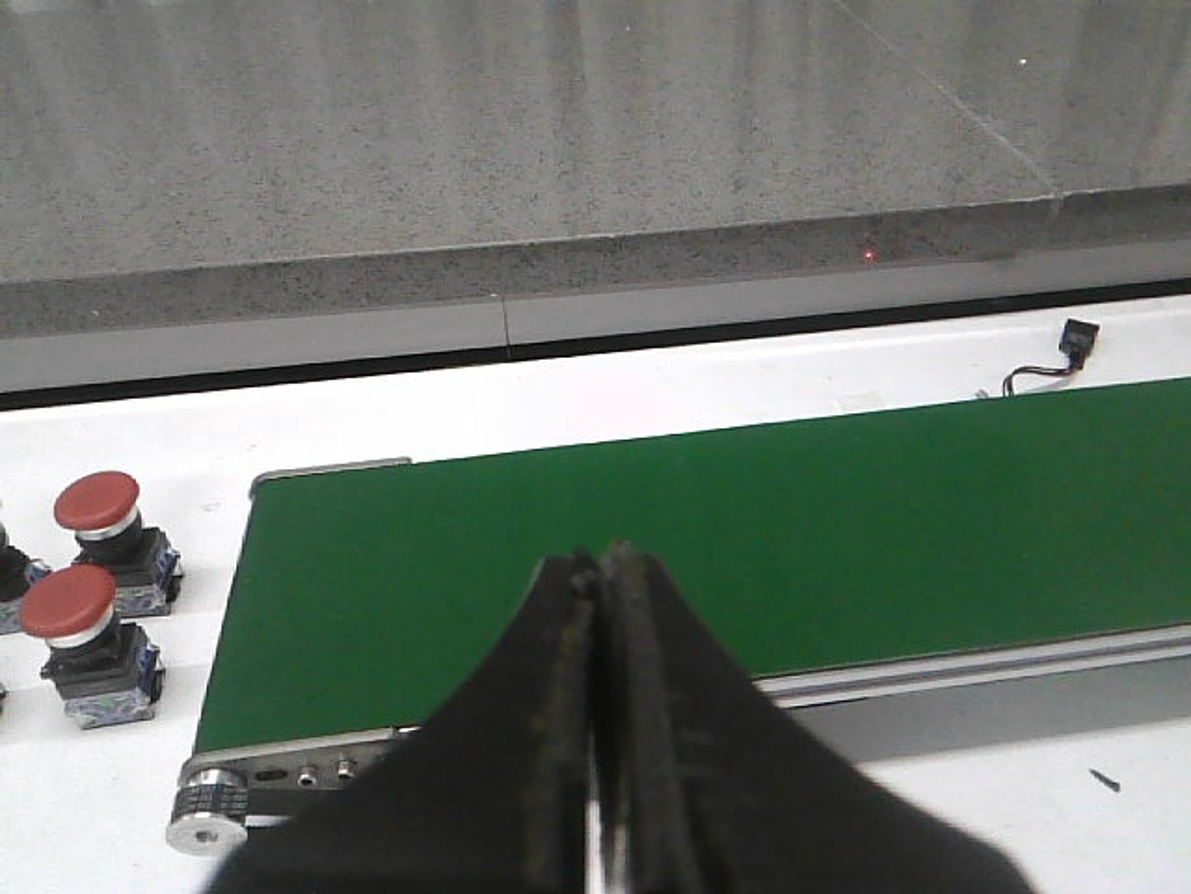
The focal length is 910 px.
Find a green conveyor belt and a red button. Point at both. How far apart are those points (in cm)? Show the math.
Green conveyor belt: at (1024, 520), depth ≈ 41.7 cm
Red button: at (101, 498), depth ≈ 44.3 cm
Difference across the image ≈ 43.3 cm
Depth difference = 44.3 − 41.7 = 2.6 cm
Distance = √(difference across the image² + depth difference²) = √(43.3² + 2.6²) = 43.4 cm
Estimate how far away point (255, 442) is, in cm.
58.4
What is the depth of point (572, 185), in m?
0.648
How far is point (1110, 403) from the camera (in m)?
0.479
